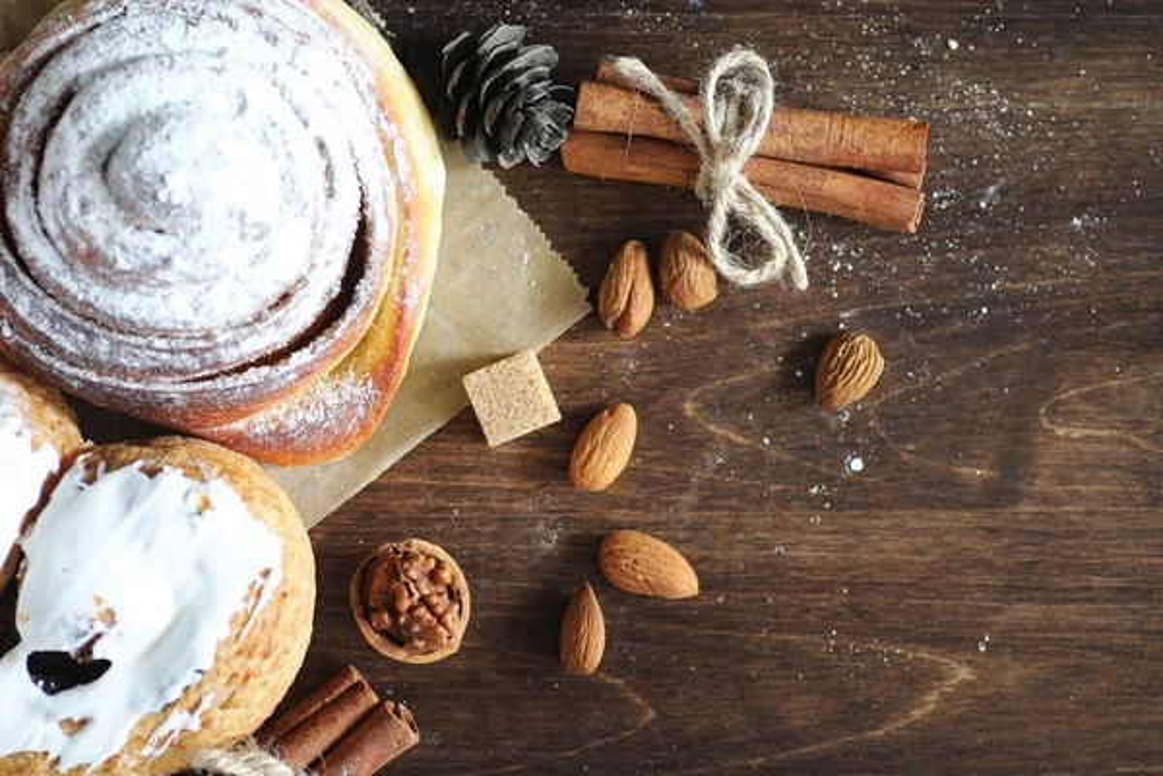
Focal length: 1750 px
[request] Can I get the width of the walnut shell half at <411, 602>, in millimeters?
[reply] about 27 millimeters
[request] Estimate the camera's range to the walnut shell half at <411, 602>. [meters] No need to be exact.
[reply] about 0.41 meters
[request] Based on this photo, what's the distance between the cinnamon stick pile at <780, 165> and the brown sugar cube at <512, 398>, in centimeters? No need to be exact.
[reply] about 8 centimeters
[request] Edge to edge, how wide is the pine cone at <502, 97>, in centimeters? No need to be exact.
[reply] about 3 centimeters
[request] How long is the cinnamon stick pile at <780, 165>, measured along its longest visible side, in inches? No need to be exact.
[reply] about 3 inches
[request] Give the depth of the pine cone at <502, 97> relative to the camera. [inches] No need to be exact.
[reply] about 16 inches
